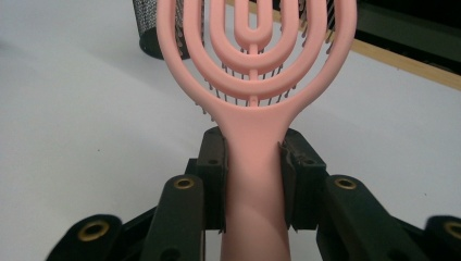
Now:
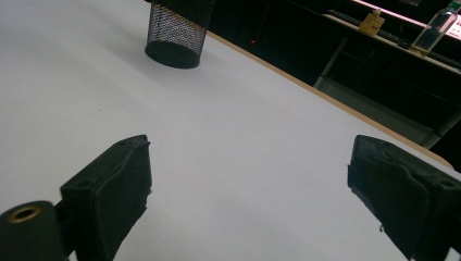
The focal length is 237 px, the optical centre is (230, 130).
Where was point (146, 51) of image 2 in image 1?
[141, 47]
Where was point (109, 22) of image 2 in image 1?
[96, 14]
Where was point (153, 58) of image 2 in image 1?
[149, 53]
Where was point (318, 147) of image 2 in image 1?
[360, 134]
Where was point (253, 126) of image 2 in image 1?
hidden
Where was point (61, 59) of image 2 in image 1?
[49, 86]
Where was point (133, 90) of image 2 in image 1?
[131, 109]
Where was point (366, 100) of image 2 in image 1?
[415, 21]
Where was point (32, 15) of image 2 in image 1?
[11, 32]
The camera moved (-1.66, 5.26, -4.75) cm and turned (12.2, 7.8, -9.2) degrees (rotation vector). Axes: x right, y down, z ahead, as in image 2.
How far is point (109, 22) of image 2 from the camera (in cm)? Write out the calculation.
Match in image 1: (96, 14)
Lens distortion: small
Without the rotation = (96, 14) rotated by (-12.2, -7.8, 9.2) degrees = (81, 43)
Disparity in x = 81 - 109 = -28 px
Pixels from centre = 81 - 230 = -149 px
Depth = (focal length * move right - pixels from centre * move ahead) / disparity = (237 * (-1.66) - (-149) * (-4.75)) / (-28) = (-393.42 - 707.75) / (-28) = -1101.17 / (-28) = 39.3 cm
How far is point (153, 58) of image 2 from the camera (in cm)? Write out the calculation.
Match in image 1: (149, 53)
Lens distortion: small
Without the rotation = (149, 53) rotated by (-12.2, -7.8, 9.2) degrees = (126, 89)
Disparity in y = 89 - 58 = 31 px
Pixels from centre = 89 - 130 = -41 px
Depth = (focal length * move down - pixels from centre * move ahead) / disparity = (237 * 5.26 - (-41) * (-4.75)) / 31 = (1246.62 - 194.75) / 31 = 1051.87 / 31 = 33.9 cm
